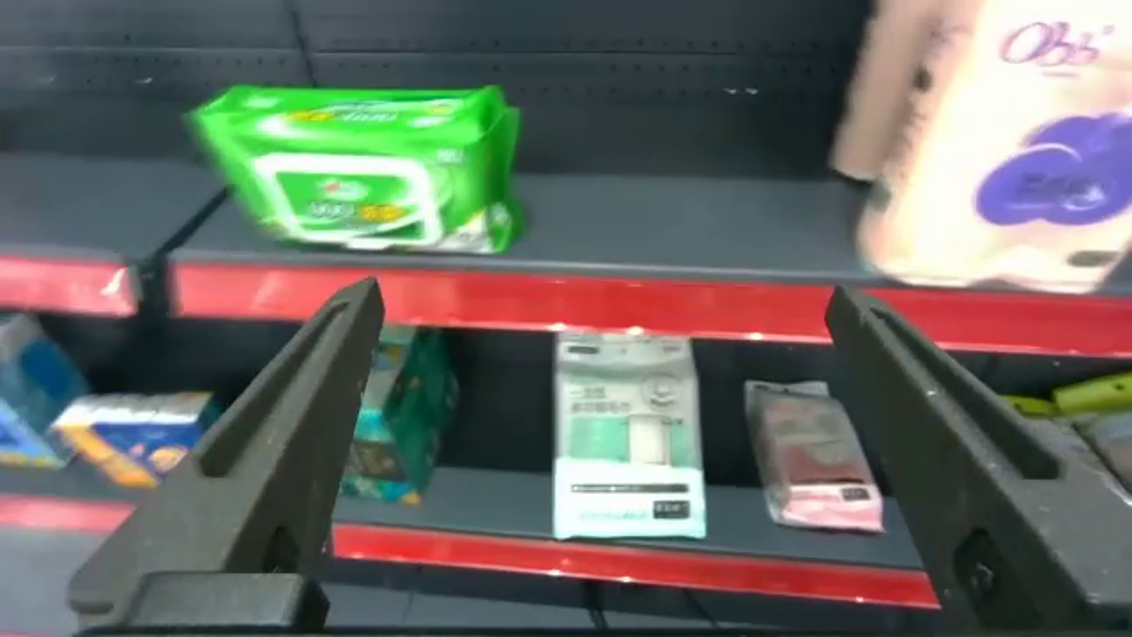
How wide should I open the fingers to get around the green wipes pack seen at 354,168? A rough figure will do. Say it as you would aloud. Answer: ten centimetres
What is the depth value of the toilet paper seen at 1000,151? A rough figure will do. Say it as you would aloud. Answer: thirty-two centimetres
Of the green wipes pack seen at 354,168 and the white pack seen at 628,434, which has the smaller depth? Answer: the green wipes pack
Please tell me how long the green wipes pack seen at 354,168 is. A rough figure will do. Say it as you would aloud. Answer: nineteen centimetres
